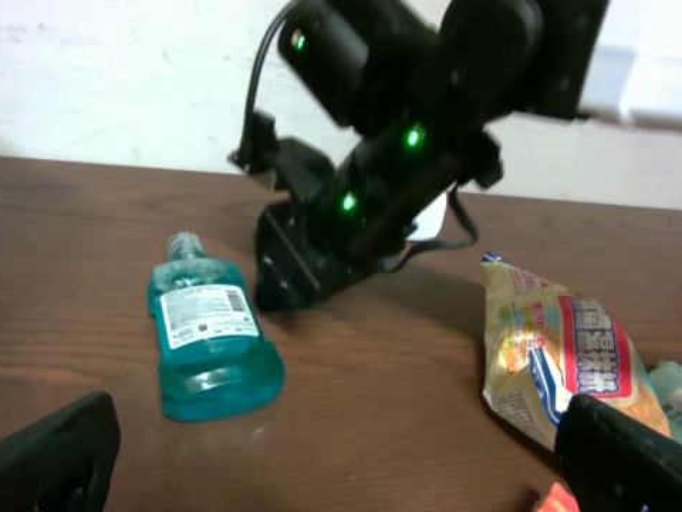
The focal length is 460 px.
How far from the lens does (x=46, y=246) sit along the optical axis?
1.322 feet

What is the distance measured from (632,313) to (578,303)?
0.654ft

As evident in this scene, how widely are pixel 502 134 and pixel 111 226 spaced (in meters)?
0.53

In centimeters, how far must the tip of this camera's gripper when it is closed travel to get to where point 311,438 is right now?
21.1

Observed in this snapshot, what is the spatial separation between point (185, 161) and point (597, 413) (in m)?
0.58

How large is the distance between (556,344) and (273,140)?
24.9 centimetres

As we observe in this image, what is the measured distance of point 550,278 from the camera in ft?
1.74

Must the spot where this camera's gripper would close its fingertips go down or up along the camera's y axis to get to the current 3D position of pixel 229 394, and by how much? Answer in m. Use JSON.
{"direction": "down", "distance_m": 0.049}

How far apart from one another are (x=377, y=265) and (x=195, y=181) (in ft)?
1.10

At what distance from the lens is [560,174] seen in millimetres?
727

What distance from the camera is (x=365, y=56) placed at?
243 millimetres

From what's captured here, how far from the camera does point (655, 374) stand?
0.38 metres

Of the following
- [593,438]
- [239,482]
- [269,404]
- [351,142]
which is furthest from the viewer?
[351,142]

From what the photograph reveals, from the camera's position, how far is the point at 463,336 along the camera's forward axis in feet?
1.34

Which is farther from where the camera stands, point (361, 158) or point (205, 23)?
point (205, 23)

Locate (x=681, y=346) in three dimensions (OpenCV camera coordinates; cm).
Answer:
(34.0, 9.0, 46.0)

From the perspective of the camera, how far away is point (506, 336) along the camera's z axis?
34.4cm

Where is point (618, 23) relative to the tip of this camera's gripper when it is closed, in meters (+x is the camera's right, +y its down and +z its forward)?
(0.110, -0.125, 0.084)

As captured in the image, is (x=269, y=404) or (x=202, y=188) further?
(x=202, y=188)

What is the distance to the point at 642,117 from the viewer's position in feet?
0.60

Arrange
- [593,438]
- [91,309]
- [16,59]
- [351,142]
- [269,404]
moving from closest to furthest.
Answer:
[593,438] < [269,404] < [91,309] < [16,59] < [351,142]

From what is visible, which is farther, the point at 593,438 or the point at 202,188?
the point at 202,188

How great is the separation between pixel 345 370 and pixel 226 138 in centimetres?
36.2

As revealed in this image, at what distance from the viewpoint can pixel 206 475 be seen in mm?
256

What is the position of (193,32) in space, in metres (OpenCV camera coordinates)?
(-0.163, -0.247, 0.505)

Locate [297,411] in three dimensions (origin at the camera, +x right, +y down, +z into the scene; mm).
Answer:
(-29, 103, 306)

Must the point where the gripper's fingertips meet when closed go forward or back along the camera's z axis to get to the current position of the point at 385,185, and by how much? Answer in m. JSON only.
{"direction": "forward", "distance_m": 0.163}
